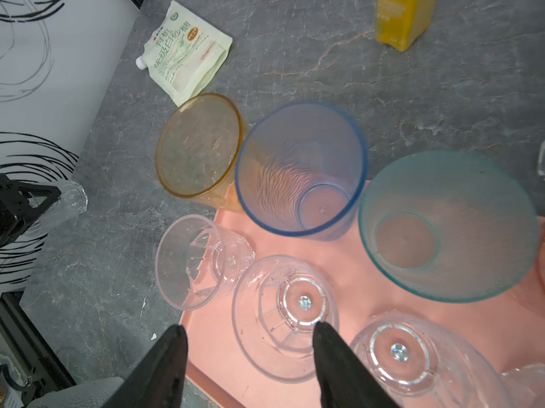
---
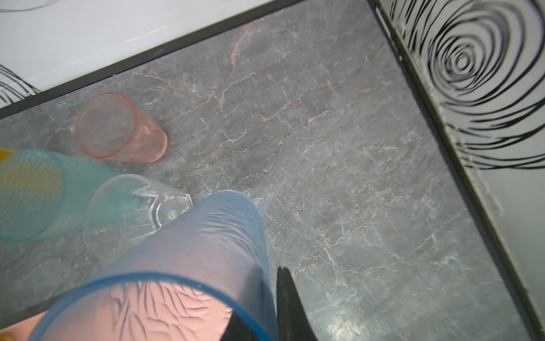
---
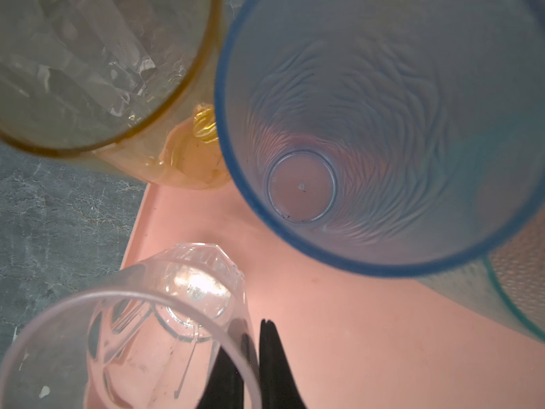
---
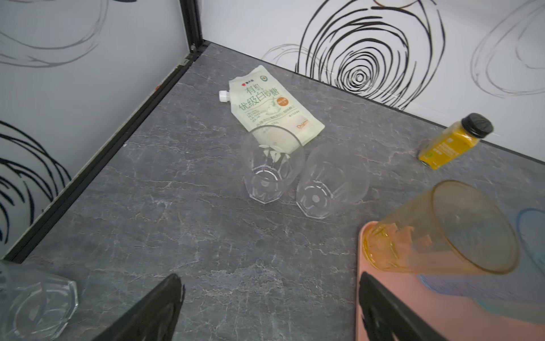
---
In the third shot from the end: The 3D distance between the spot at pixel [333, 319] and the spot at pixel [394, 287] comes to 8.6 centimetres.
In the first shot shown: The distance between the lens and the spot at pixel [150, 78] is 44.5 centimetres.
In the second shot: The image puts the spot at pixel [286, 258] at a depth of 26.0 centimetres.
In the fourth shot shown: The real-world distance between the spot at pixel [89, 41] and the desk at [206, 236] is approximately 32.7 centimetres.
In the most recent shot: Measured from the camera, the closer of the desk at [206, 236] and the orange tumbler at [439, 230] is the orange tumbler.
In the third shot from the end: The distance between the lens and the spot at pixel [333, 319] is 24.9 centimetres.
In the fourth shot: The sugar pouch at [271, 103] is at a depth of 39.3 centimetres.
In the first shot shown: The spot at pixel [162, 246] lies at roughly 23.4 centimetres from the camera.
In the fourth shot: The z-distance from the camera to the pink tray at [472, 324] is 27.0 centimetres.
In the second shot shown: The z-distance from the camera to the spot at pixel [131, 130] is 21.5 centimetres.
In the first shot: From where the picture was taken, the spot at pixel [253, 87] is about 35.2 centimetres away.
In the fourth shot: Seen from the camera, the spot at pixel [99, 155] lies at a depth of 35.0 centimetres.
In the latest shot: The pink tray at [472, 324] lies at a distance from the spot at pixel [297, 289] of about 25.5 centimetres.
